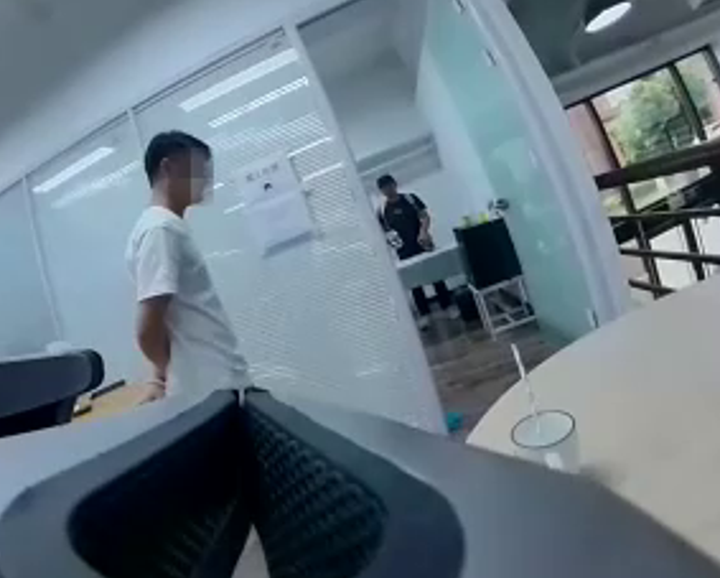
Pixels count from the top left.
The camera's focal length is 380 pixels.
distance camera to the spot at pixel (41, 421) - 0.199m
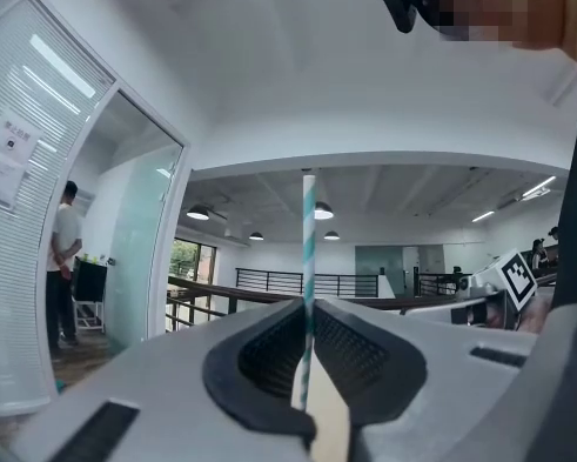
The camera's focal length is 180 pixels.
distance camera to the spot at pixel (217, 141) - 1.824m
